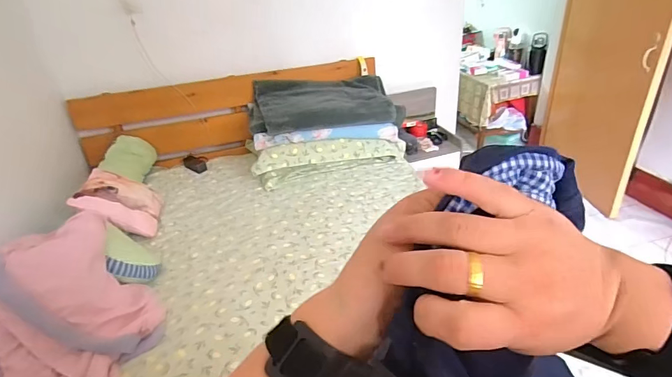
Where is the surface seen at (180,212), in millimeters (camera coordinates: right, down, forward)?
(-634, 97, 1623)

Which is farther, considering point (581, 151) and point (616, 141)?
point (581, 151)

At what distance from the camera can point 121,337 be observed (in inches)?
40.29

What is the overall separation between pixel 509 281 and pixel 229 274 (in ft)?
3.93

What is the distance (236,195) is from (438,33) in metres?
1.43

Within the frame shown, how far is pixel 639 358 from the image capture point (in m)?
0.22

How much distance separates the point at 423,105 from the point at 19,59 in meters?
1.93

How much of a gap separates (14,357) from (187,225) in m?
0.69

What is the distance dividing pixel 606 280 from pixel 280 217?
1.42 meters

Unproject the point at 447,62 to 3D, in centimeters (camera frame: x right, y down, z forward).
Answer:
(63.0, -71.3, 224.8)

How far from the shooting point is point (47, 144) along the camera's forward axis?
5.455 feet

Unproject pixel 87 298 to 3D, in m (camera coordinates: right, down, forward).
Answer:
(-0.633, 0.281, 1.015)

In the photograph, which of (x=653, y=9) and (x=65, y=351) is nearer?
(x=65, y=351)

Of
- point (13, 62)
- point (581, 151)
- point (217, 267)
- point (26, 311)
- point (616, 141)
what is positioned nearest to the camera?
point (26, 311)

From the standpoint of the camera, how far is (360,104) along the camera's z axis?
185.4 cm

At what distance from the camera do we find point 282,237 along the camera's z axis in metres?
1.46

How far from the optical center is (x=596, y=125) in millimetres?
2254

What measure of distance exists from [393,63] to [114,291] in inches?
74.03

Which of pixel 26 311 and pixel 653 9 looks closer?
pixel 26 311

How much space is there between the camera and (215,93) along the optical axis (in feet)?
6.40

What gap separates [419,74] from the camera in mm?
2321

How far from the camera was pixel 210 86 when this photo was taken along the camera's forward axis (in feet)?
6.31

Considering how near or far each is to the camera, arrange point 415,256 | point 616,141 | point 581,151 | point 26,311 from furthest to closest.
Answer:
point 581,151 > point 616,141 > point 26,311 > point 415,256
